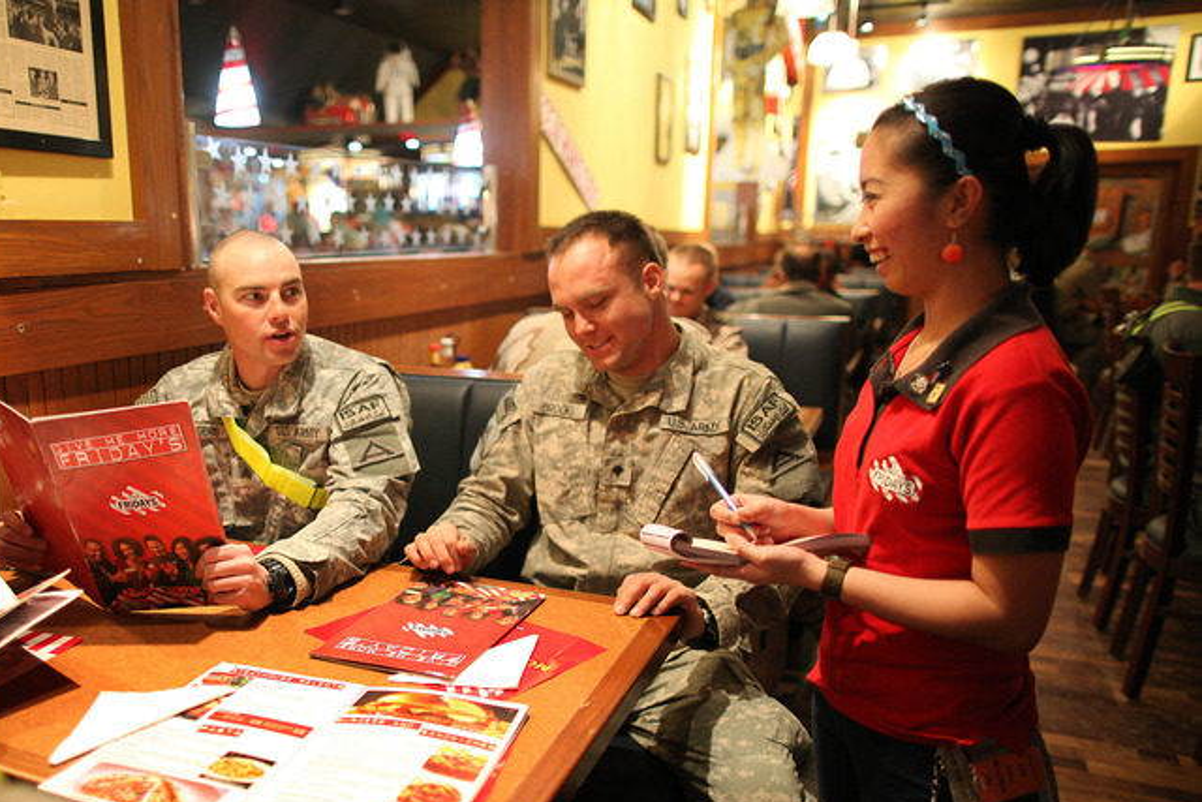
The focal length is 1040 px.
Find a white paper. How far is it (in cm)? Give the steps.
Position in the image: (128, 716)
Opposite edges: (47, 759), (224, 686)
Size in the image = √((224 − 47)² + (759 − 686)²) = 191 px
Actual size ≈ 21.0 cm
Distance = focal length × actual size / size in the image = 1040 × 21.0 / 191 = 114.3 cm
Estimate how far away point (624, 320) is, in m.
1.689
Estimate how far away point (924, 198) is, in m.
1.162
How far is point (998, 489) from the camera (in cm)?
107.5
